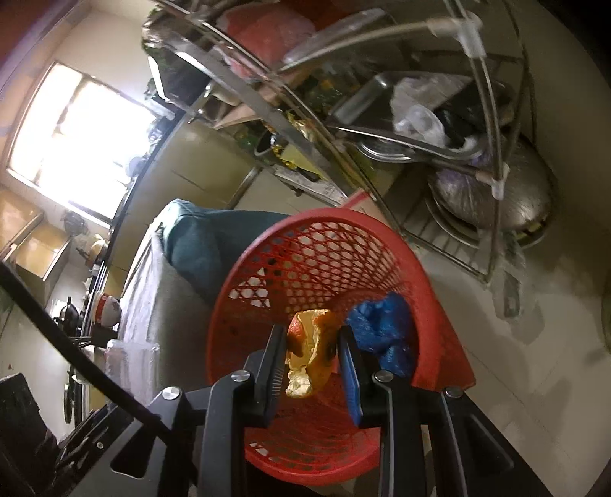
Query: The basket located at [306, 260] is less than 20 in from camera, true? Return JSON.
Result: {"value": true}
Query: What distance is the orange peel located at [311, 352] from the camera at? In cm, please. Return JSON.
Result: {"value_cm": 11.2}
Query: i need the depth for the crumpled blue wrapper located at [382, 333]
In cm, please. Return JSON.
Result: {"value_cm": 20.6}
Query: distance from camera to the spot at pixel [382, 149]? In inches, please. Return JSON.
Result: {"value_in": 12.4}
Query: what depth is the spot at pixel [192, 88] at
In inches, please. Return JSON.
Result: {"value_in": 44.6}
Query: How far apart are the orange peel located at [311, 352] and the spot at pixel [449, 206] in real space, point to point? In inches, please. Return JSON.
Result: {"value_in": 18.2}
